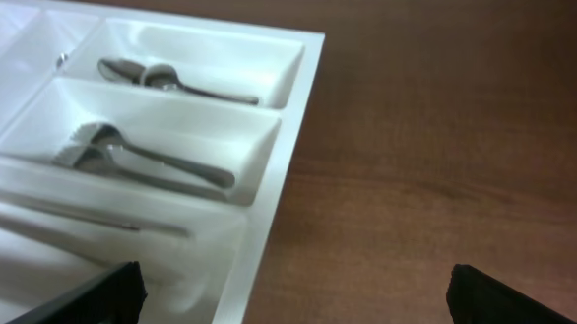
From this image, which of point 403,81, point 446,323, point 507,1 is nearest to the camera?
point 446,323

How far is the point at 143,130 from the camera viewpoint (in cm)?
34.8

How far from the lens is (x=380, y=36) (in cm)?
43.1

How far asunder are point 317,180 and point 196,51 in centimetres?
22.2

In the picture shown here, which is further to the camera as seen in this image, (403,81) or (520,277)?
(403,81)

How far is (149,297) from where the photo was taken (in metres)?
0.26

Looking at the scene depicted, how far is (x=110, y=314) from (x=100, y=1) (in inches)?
21.85

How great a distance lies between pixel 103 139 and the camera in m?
0.33

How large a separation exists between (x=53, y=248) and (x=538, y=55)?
22.92 inches

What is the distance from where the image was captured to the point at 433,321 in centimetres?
24.2

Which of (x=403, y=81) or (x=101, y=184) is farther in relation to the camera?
(x=403, y=81)

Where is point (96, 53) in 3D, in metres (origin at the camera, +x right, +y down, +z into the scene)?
(-0.228, -0.128, 0.378)

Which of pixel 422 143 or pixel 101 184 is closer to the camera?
pixel 101 184

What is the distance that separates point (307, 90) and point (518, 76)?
11.02 inches

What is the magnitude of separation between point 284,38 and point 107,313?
326 mm

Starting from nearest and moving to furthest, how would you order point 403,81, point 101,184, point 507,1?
point 101,184 → point 403,81 → point 507,1

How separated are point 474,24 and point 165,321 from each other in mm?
515

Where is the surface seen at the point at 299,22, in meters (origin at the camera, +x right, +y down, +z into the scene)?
(0.016, -0.198, 0.451)

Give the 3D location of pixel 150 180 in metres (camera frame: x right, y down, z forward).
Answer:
(-0.135, 0.018, 0.312)

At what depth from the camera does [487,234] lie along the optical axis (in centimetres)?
27.8

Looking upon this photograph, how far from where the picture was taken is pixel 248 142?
1.080ft

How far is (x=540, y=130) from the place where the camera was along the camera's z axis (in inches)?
13.37

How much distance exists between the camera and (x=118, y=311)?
84mm
